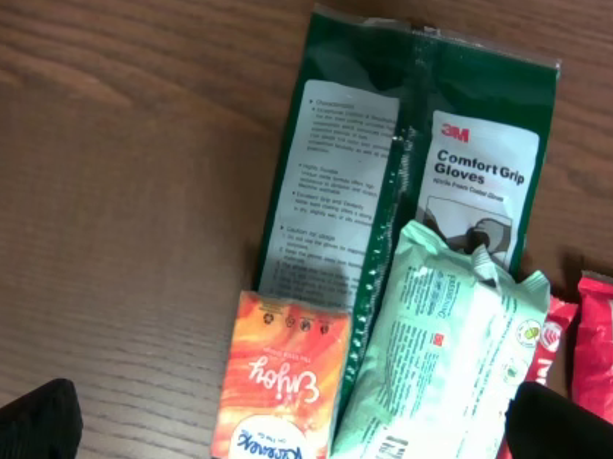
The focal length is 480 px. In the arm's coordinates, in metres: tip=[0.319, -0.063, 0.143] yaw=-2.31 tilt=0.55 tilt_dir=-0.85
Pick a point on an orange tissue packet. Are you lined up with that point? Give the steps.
Orange tissue packet: at (281, 383)
Where the gripper would land: (269, 341)
Error right in the picture ≈ 0.006 m
Error up in the picture ≈ -0.018 m
Picture right, in the arm's axes = (cos(yaw), sin(yaw)) = (cos(-2.31), sin(-2.31)) = (-0.674, -0.739)
Picture up, in the arm's axes = (-sin(yaw), cos(yaw)) = (0.739, -0.674)
Move = error right × picture right + error up × picture up = 0.006 × (-0.674, -0.739) + (-0.018) × (0.739, -0.674) = (-0.017, 0.008) m
Goal = tip + move = (0.319, -0.063) + (-0.017, 0.008) = (0.302, -0.055) m
Distance to move = √((-0.017)² + 0.008²) = 0.019 m
Lined up (within 0.02 m)? 0.019 < 0.02, so yes
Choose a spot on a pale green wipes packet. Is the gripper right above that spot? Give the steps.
Pale green wipes packet: at (460, 319)
Where the gripper would land: (269, 341)
Error right in the picture ≈ 0.085 m
Error up in the picture ≈ 0.010 m
Picture right, in the arm's axes = (cos(yaw), sin(yaw)) = (cos(-2.31), sin(-2.31)) = (-0.674, -0.739)
Picture up, in the arm's axes = (-sin(yaw), cos(yaw)) = (0.739, -0.674)
Move = error right × picture right + error up × picture up = 0.085 × (-0.674, -0.739) + 0.010 × (0.739, -0.674) = (-0.050, -0.070) m
Goal = tip + move = (0.319, -0.063) + (-0.050, -0.070) = (0.269, -0.133) m
Distance to move = √((-0.050)² + (-0.070)²) = 0.086 m
Lined up (within 0.02 m)? 0.086 ≥ 0.02, so no
